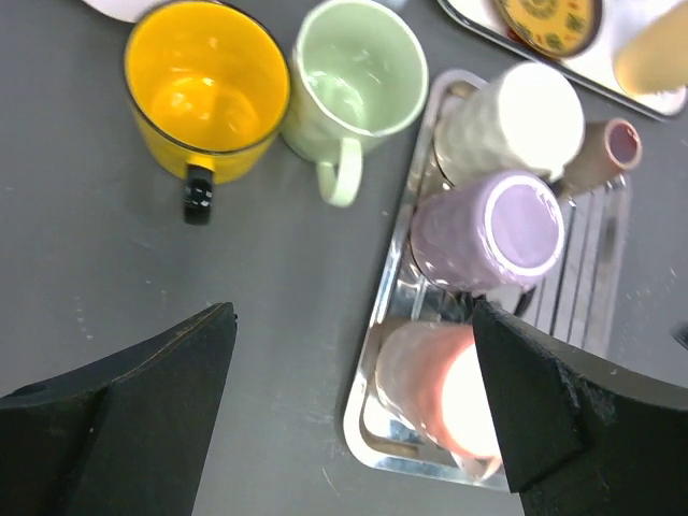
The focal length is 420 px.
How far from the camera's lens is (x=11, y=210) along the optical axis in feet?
0.850

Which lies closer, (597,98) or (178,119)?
(178,119)

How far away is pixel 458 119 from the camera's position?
34.4 centimetres

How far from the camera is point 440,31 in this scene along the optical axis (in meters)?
0.387

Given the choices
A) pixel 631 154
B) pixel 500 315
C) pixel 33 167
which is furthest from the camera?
pixel 631 154

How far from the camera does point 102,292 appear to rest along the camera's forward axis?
27.3cm

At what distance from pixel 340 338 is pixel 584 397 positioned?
0.260 metres

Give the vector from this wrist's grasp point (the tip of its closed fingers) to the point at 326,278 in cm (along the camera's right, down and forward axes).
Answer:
(-1.9, -0.3, 18.0)

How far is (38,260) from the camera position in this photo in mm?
262

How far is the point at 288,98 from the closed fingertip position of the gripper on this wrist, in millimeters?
148

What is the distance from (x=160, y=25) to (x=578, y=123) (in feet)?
0.969

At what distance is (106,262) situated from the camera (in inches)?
10.86

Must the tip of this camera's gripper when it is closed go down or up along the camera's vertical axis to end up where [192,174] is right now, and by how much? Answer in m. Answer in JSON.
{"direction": "up", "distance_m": 0.065}

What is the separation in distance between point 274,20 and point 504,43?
0.730 feet

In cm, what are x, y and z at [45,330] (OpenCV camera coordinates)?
(-19.1, 4.5, 26.1)

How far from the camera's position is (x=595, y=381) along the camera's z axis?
7.8 cm

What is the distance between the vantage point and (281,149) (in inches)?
12.73

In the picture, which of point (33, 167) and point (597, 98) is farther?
point (597, 98)

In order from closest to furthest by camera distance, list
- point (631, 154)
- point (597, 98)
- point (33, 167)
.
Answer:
point (33, 167), point (631, 154), point (597, 98)

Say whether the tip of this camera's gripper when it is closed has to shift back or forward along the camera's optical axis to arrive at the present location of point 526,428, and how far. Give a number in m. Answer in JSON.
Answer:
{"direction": "back", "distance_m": 0.047}

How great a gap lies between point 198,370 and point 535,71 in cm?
31.7

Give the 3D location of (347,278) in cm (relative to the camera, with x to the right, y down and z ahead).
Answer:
(-0.1, 1.6, 33.5)

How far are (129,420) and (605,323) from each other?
46.2 cm

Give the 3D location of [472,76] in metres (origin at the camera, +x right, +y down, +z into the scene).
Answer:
(0.113, -0.167, 0.383)

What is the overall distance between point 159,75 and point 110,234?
0.355ft

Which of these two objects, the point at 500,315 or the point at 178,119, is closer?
the point at 500,315

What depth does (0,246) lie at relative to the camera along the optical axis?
25.6 cm
